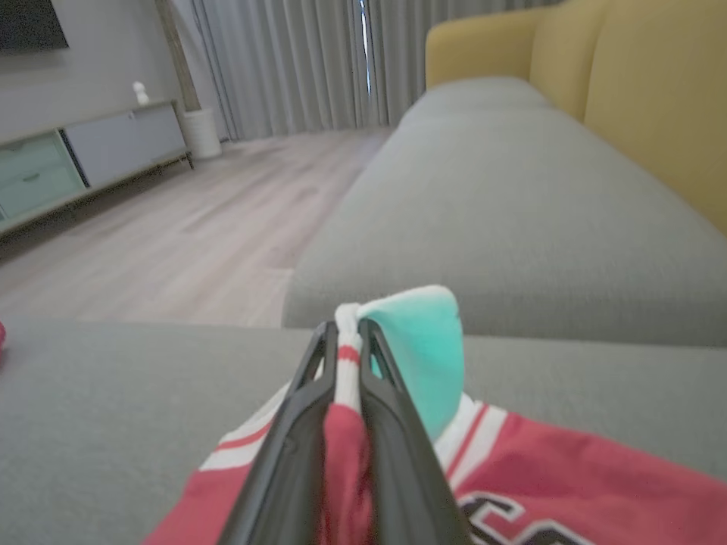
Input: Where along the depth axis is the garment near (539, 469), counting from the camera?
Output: about 15.6 centimetres
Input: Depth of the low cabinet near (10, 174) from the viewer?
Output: about 163.3 centimetres
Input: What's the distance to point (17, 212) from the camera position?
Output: about 166.0 centimetres
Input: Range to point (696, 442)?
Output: about 19.6 centimetres
